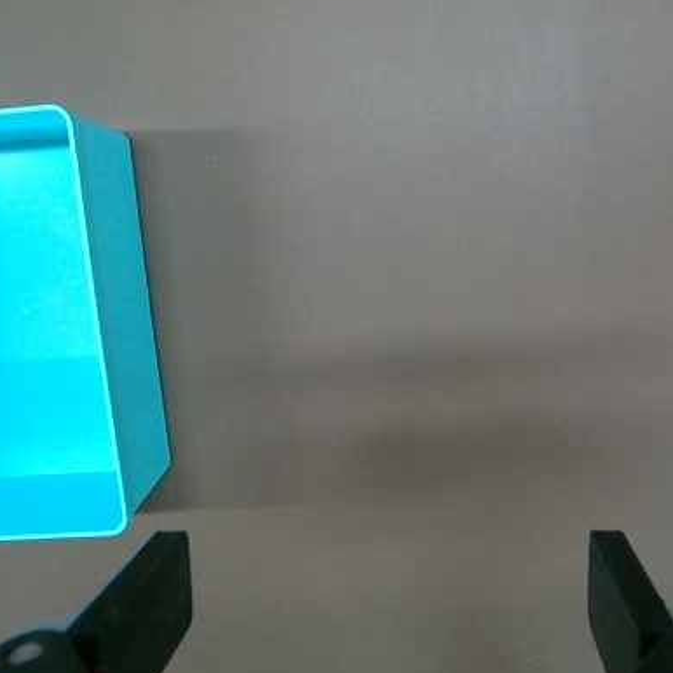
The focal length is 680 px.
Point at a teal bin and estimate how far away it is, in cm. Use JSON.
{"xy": [20, 414], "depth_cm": 60.6}
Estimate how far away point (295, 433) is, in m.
0.600
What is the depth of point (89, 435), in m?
0.607
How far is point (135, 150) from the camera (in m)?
0.565
